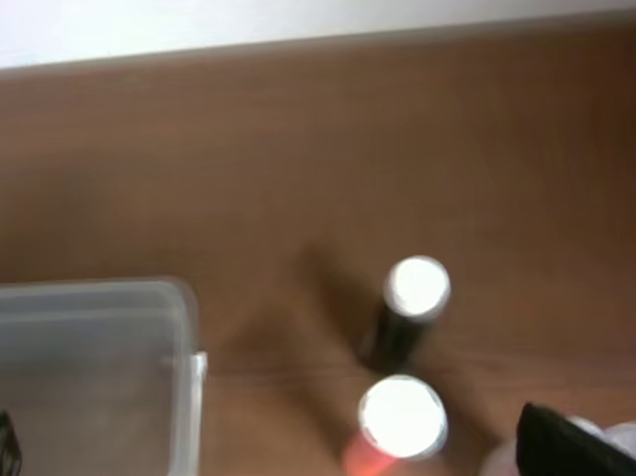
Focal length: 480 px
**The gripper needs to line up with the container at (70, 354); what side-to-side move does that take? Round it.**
Estimate: 6 inches to the left.

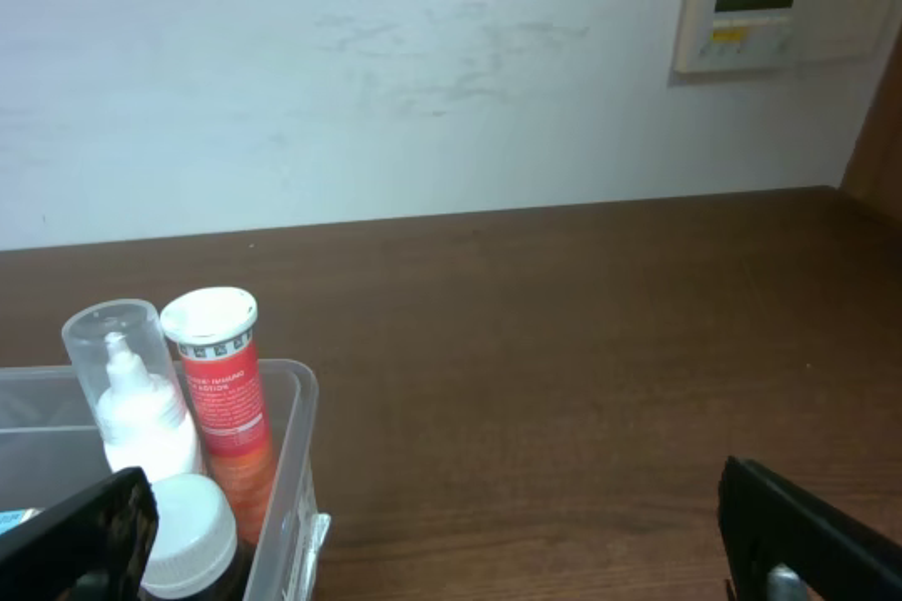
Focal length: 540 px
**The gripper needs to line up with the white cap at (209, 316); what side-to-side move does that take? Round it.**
Estimate: 3 inches to the left.

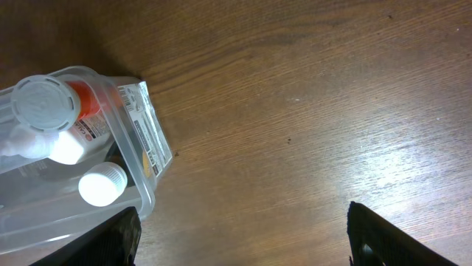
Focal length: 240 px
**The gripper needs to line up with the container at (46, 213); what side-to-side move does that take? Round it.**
Estimate: 9 inches to the left.

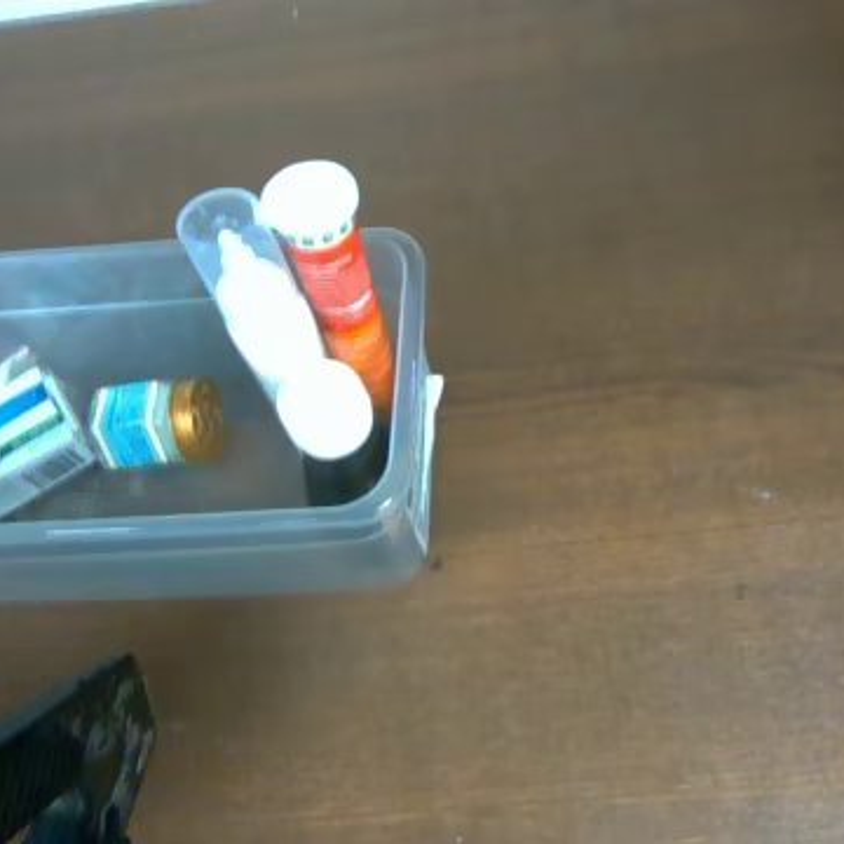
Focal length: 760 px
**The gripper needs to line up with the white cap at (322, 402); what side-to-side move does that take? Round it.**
Estimate: 3 inches to the left.

